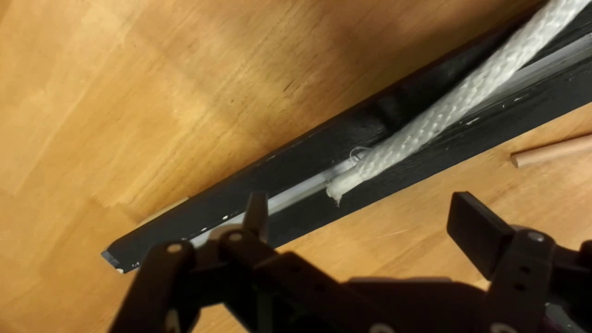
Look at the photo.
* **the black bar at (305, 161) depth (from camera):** 23.7 cm
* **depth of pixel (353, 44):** 25.7 cm
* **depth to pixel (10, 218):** 35.3 cm
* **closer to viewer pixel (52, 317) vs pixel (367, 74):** pixel (367, 74)
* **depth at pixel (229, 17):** 25.5 cm
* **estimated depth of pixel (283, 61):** 26.5 cm
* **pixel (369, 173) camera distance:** 22.3 cm
